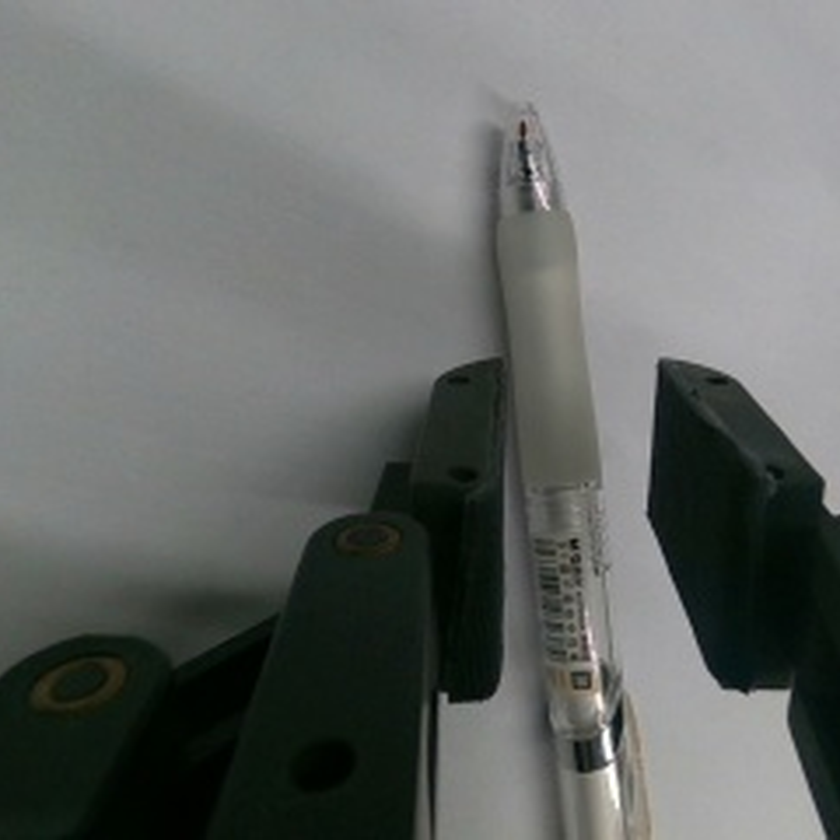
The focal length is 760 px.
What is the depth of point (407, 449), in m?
0.107
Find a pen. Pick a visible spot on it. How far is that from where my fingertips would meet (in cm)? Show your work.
Where the fingertips would meet: pixel (596, 433), depth ~ 11.2 cm
Pen: pixel (596, 754), depth ~ 11.4 cm
Ahead = object depth - fingertip depth = 11.4 - 11.2 = 0.2 cm
Right of the fingertips ~ 0.0 cm
Down from the fingertips ~ 4.8 cm
Distance = sqrt(ahead**2 + right**2 + down**2) = sqrt(0.2**2 + 0.0**2 + 4.8**2) = 4.8 cm
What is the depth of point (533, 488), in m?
0.112
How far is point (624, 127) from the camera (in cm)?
12.7
